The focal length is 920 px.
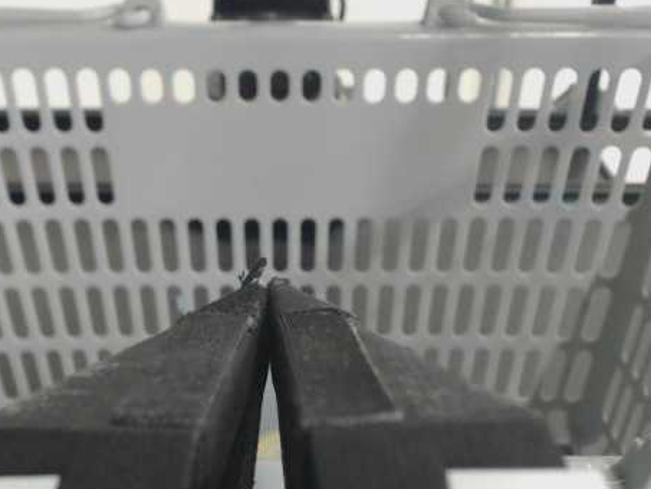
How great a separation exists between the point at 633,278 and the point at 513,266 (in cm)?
6.6

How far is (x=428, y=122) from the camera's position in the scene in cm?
48.8

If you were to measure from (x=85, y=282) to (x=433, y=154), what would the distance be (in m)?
0.212

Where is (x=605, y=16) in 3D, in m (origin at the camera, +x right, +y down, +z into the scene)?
(0.136, -0.111, 0.453)

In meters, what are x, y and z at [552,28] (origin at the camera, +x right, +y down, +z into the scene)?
(0.110, -0.105, 0.451)

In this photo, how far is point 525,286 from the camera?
54.1 cm

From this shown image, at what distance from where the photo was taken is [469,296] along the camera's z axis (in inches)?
21.77

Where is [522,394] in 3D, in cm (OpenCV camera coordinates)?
(12.5, 9.5, 58.3)

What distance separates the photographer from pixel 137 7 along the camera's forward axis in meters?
0.444

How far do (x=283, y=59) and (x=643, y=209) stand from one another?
0.218 metres

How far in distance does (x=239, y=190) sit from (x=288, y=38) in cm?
9.7

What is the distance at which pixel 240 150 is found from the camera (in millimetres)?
490

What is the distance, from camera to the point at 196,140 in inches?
19.14

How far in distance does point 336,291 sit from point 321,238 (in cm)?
4.3

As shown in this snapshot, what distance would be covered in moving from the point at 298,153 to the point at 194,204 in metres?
0.065

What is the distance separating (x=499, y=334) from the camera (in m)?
0.555

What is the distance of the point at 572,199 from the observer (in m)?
0.522

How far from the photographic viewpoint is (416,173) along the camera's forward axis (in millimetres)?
503
